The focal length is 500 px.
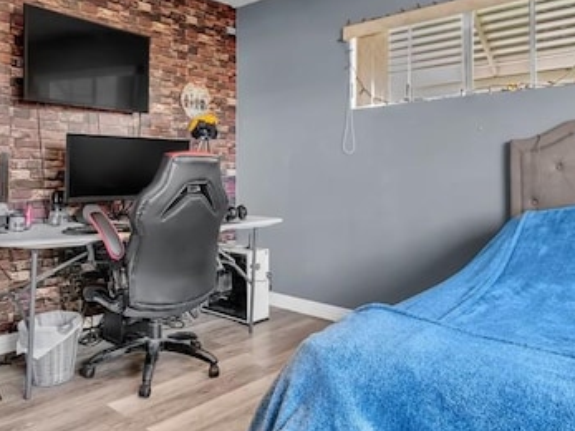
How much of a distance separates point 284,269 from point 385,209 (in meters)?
1.03

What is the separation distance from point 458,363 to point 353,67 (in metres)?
2.93

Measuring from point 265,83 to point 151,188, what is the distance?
7.28 ft

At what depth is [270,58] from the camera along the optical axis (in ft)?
13.7

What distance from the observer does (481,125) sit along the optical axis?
10.2 ft

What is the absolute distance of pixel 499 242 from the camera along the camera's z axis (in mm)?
2463

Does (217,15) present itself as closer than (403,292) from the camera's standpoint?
No

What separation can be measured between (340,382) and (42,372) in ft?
6.29

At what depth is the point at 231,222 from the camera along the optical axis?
3343 mm

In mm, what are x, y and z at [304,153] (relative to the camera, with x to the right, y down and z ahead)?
(116, -495, 3991)

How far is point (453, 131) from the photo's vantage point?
324cm

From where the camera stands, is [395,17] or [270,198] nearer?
[395,17]

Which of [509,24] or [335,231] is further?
[335,231]

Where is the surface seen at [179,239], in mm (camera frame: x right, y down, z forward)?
(-547, 120, 2466)

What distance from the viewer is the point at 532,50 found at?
3002 mm

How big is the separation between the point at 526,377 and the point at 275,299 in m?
3.18

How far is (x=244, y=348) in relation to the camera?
320cm

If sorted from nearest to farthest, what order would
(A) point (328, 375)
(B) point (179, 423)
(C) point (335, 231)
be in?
1. (A) point (328, 375)
2. (B) point (179, 423)
3. (C) point (335, 231)

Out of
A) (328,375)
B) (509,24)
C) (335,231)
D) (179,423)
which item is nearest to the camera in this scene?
(328,375)

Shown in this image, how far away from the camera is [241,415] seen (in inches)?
91.6

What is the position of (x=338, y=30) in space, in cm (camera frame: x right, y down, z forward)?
(37, -137, 373)

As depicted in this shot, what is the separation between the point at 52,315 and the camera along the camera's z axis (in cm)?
273

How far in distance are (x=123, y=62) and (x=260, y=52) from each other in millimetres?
1294
